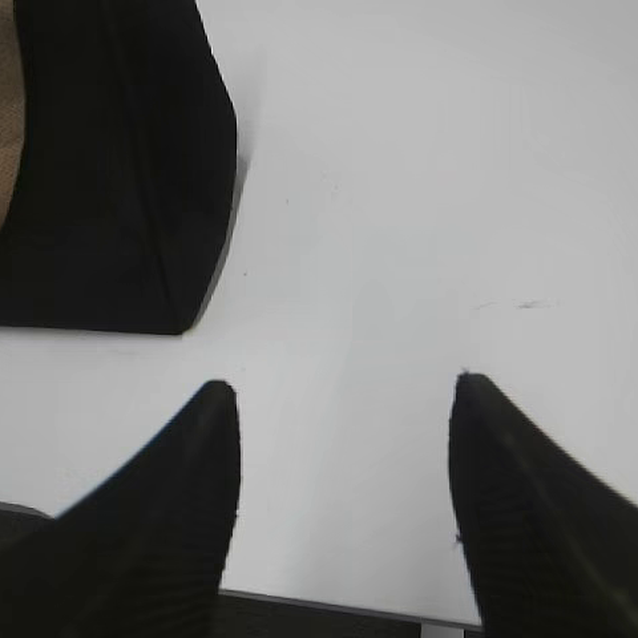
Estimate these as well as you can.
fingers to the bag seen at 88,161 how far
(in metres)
0.228 m.
